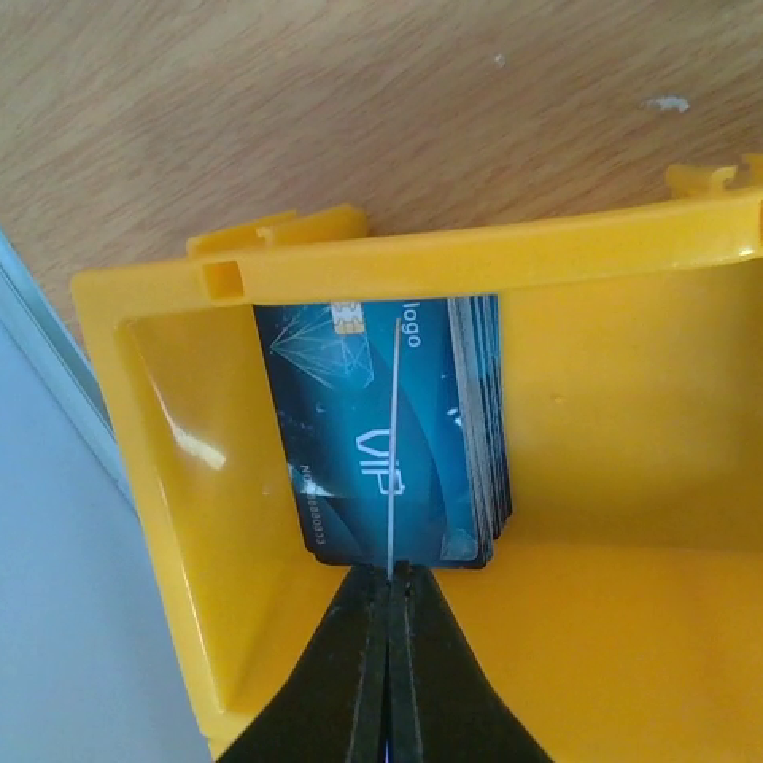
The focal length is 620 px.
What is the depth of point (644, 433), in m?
0.18
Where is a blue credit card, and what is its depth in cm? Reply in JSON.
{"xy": [328, 353], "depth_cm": 16.7}
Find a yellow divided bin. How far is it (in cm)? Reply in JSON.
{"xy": [684, 595], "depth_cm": 16.7}
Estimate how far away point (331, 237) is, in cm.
14.9
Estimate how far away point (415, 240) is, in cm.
10.1
